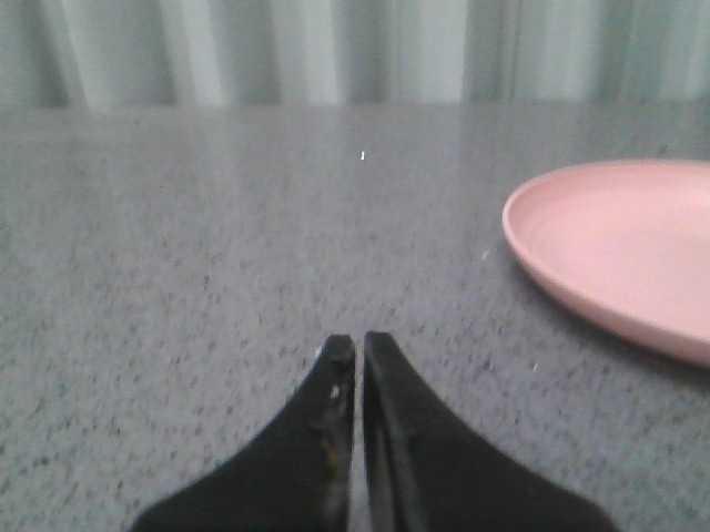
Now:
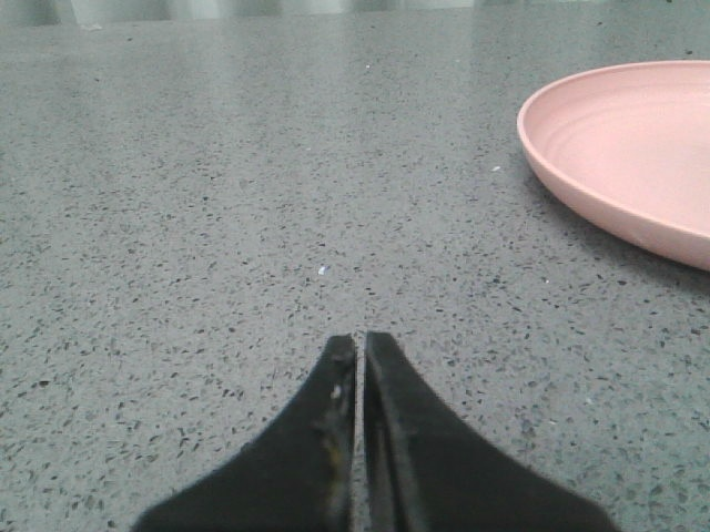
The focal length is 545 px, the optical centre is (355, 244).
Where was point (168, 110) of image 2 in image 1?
[172, 192]
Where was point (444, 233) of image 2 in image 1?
[435, 317]
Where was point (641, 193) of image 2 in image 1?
[621, 283]
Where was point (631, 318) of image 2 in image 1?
[616, 405]
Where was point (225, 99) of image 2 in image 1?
[228, 183]
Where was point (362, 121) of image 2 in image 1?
[357, 207]
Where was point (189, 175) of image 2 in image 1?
[191, 256]
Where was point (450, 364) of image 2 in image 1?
hidden
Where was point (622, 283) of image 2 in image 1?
[606, 371]
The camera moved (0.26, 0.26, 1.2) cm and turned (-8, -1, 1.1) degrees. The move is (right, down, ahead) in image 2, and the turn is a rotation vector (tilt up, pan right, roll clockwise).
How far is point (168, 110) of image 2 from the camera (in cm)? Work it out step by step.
Same point in image 1: (172, 192)
Lens distortion: small
Corrected for the turn = (172, 192) rotated by (8, 1, -1.1) degrees = (177, 118)
Disparity in x = 177 - 168 = 9 px, too small to triangulate
Depth by eye ≈ 39.4 cm
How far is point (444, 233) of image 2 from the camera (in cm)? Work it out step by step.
Same point in image 1: (435, 317)
Lens distortion: small
Corrected for the turn = (435, 317) rotated by (8, 1, -1.1) degrees = (445, 239)
Disparity in y = 239 - 233 = 6 px, too small to triangulate
Depth by eye ≈ 24.2 cm
